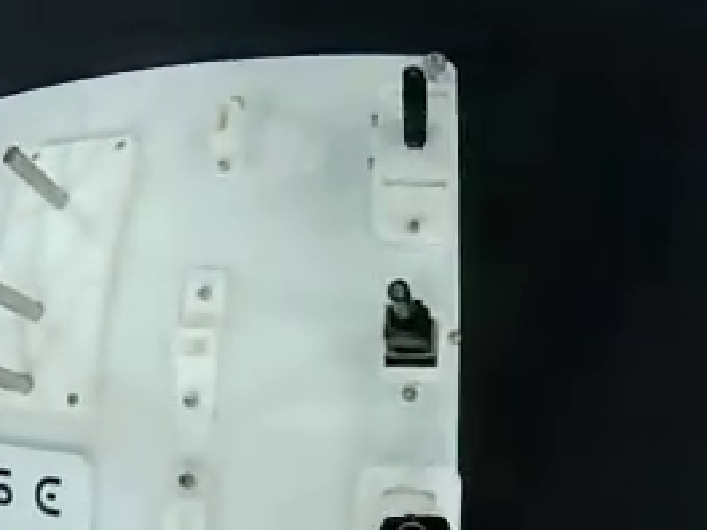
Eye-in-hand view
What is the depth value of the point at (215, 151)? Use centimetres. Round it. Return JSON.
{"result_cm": 23}

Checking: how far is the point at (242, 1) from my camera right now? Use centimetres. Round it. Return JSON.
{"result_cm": 28}

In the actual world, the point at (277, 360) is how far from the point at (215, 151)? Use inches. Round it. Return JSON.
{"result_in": 4}

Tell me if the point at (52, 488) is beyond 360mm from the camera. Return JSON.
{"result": false}

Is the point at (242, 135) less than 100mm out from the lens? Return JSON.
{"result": false}

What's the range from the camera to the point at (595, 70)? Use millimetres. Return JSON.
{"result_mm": 244}

